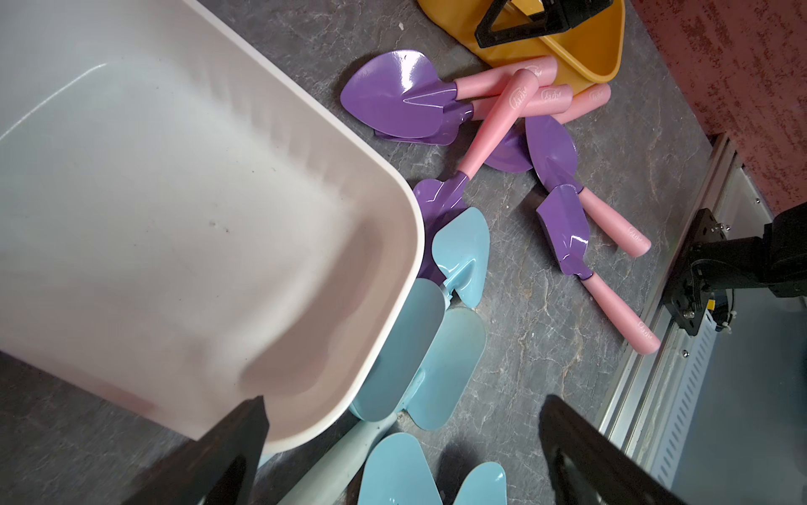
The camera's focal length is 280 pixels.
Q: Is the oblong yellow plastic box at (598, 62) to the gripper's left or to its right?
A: right
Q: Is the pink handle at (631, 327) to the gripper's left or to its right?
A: right
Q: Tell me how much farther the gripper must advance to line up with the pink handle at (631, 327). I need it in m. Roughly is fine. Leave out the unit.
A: 0.18
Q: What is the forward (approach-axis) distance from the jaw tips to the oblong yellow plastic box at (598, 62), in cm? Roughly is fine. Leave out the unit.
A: 31
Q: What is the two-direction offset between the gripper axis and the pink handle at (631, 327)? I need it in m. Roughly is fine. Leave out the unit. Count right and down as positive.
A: [0.26, 0.12]
